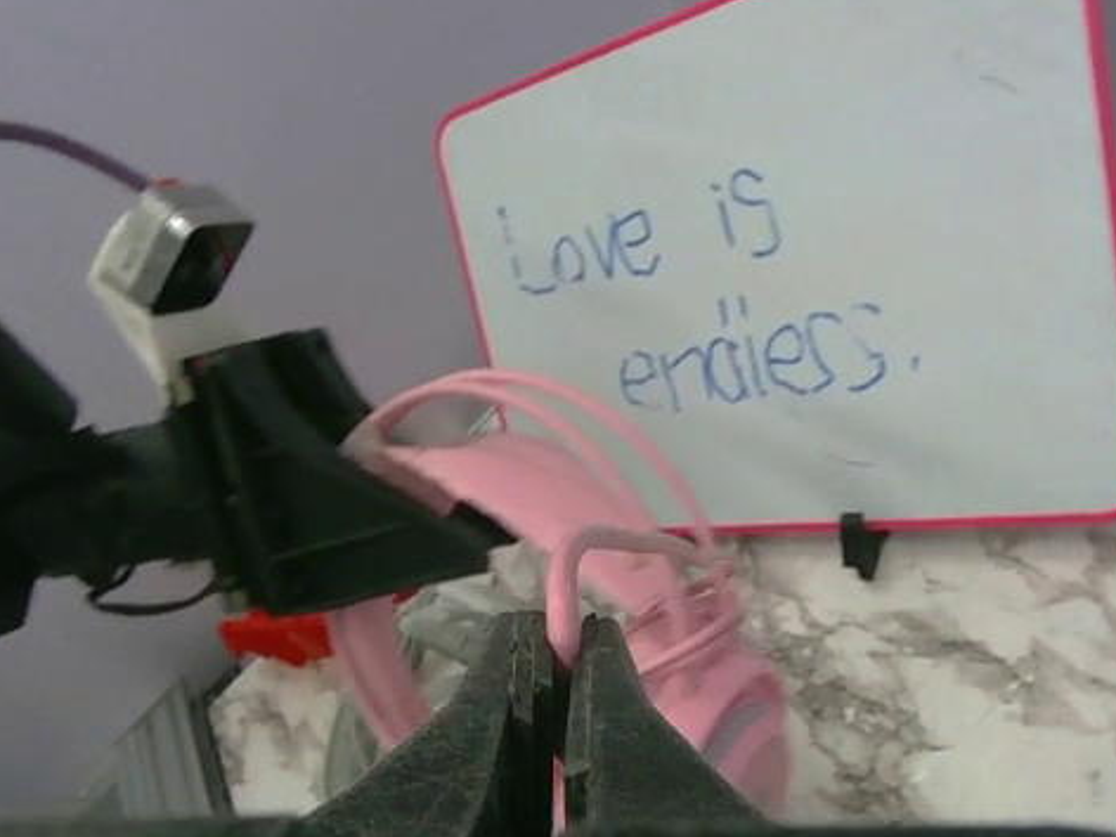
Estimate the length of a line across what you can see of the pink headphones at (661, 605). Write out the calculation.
Actual size ≈ 17.3 cm
Endpoints: (434, 383), (784, 725)
Size in pixels = √((784 − 434)² + (725 − 383)²) = 489 px
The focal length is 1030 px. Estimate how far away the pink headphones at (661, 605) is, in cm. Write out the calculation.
Depth = focal length × actual size / size in pixels = 1030 × 17.3 / 489 = 36.4 cm
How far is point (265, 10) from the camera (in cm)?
72.8
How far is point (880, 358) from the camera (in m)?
0.547
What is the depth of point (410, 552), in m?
0.376
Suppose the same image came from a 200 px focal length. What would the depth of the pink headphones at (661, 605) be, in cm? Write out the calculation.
Depth = focal length × actual size / size in pixels = 200 × 17.3 / 489 = 7.1 cm
